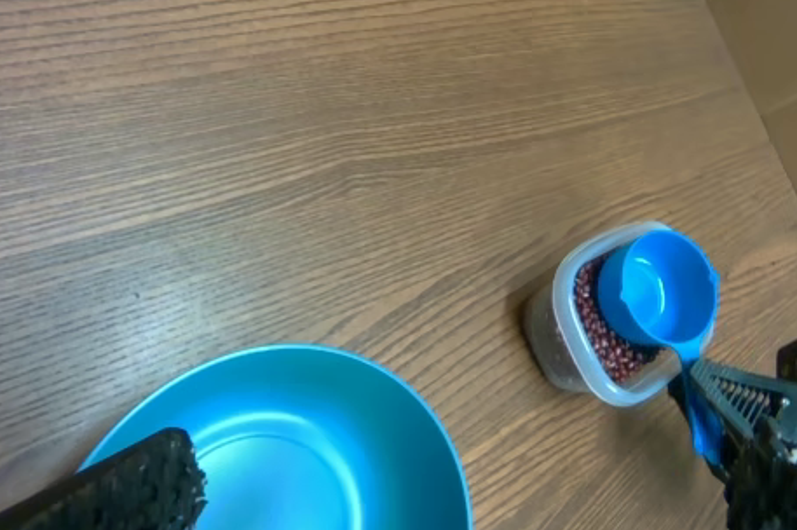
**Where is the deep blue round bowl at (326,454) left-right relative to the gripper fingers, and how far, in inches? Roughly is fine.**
3 left

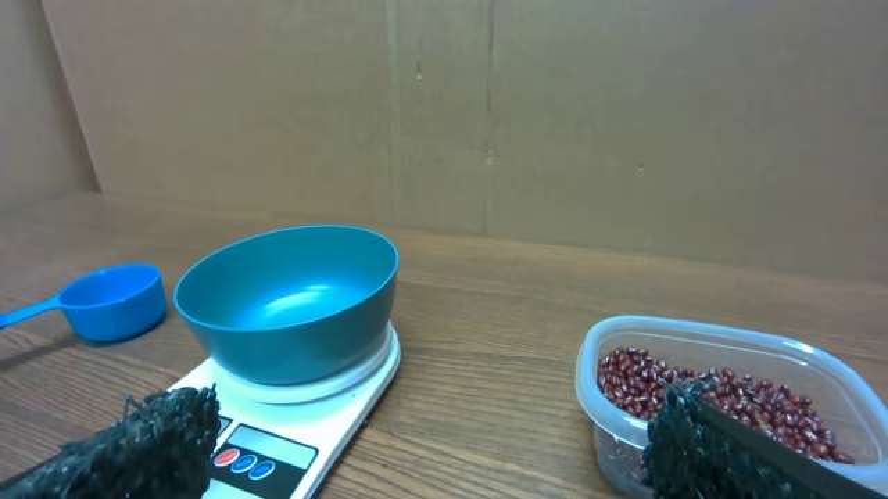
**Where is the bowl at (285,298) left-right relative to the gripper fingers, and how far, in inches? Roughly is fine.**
6 left

